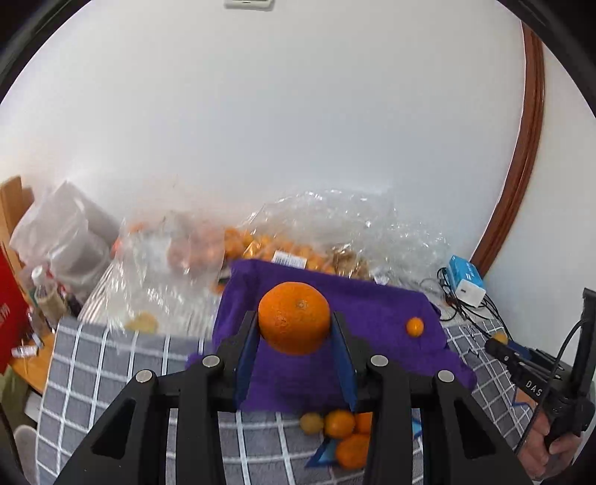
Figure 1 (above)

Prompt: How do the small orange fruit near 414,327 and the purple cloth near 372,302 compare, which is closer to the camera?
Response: the small orange fruit

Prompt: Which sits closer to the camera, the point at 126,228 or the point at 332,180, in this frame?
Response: the point at 126,228

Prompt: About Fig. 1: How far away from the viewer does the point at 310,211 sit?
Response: 411 mm

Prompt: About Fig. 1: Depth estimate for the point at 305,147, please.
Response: 392 mm

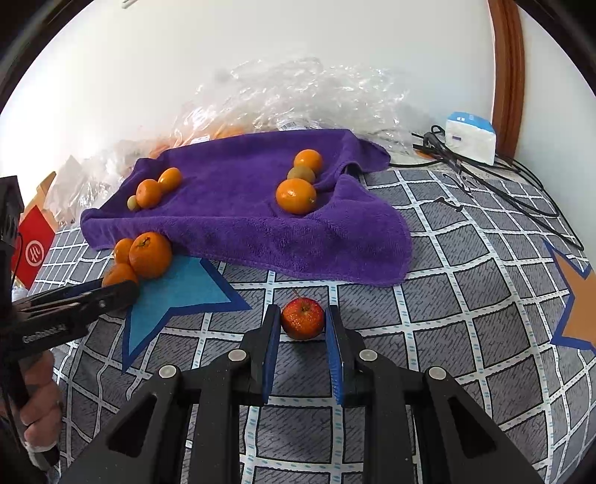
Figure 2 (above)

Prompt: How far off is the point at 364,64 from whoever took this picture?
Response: 318 mm

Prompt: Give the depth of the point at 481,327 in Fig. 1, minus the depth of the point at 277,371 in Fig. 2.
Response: 275 mm

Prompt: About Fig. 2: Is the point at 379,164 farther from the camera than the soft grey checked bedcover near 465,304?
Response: yes

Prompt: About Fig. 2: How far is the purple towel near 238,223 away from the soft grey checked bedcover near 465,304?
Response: 162 mm

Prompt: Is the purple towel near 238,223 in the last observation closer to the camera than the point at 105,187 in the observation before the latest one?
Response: yes

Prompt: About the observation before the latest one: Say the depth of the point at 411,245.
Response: 448 mm

